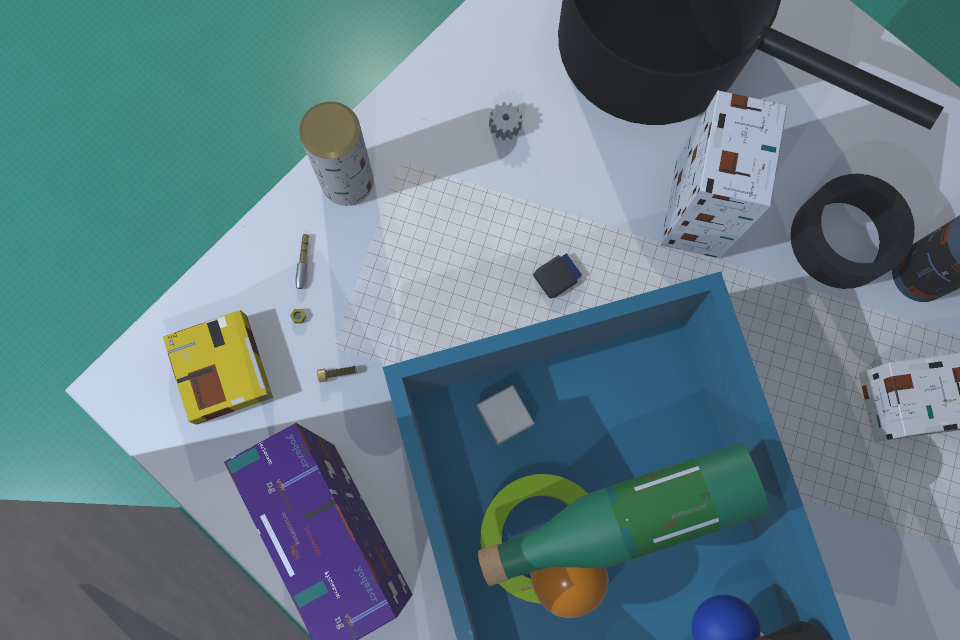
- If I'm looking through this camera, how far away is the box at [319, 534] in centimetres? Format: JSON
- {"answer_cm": 67.7}
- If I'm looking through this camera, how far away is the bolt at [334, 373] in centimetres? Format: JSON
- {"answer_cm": 90.5}
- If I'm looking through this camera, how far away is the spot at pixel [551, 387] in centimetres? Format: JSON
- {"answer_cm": 91.1}
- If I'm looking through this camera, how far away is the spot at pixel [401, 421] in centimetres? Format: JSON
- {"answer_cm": 78.5}
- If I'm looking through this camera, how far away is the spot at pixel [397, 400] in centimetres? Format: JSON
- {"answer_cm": 78.9}
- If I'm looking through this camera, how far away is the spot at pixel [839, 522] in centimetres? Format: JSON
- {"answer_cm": 89.3}
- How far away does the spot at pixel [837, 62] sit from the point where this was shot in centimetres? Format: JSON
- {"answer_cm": 85.1}
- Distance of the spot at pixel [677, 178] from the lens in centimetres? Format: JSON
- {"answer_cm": 92.8}
